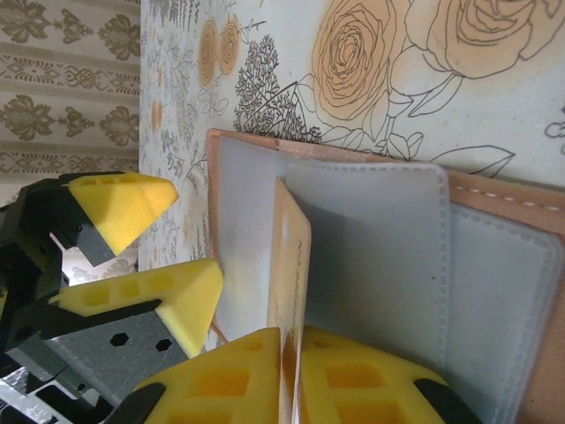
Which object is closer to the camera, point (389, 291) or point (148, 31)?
point (389, 291)

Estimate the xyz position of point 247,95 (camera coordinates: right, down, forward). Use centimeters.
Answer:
(-1.8, -5.4, 16.2)

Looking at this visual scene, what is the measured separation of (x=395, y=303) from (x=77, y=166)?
634 millimetres

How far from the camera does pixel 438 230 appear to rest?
0.227 ft

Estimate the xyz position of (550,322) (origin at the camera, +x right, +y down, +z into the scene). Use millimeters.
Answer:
(42, 18, 54)

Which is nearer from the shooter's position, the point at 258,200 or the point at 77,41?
the point at 258,200

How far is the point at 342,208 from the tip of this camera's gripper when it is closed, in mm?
39

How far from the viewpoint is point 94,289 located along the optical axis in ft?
0.435

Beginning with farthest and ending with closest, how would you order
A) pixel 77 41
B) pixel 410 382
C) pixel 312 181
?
1. pixel 77 41
2. pixel 312 181
3. pixel 410 382

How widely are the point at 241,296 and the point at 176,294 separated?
41 mm

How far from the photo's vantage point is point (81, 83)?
550 millimetres

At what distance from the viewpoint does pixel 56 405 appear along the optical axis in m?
0.128

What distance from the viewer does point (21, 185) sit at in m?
0.549

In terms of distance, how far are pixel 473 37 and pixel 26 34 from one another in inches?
25.37

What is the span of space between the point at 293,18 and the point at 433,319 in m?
0.109

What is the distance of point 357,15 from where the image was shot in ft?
0.308

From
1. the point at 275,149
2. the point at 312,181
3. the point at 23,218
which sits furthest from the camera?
the point at 23,218

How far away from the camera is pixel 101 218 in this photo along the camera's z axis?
221 mm

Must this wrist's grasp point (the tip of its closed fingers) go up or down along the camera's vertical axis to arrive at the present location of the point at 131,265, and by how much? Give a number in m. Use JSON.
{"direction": "down", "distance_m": 0.069}

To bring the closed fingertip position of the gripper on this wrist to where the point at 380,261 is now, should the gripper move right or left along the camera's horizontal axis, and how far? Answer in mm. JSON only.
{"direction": "right", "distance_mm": 22}

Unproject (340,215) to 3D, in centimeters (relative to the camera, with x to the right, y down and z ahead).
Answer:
(1.5, 0.1, 9.4)

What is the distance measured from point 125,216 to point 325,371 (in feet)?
0.647

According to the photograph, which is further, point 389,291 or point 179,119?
point 179,119

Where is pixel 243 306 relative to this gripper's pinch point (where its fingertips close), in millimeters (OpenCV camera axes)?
(-21, 10, 73)

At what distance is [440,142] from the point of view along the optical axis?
7.3 centimetres

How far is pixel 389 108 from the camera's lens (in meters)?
0.085

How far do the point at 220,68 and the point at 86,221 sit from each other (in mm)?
127
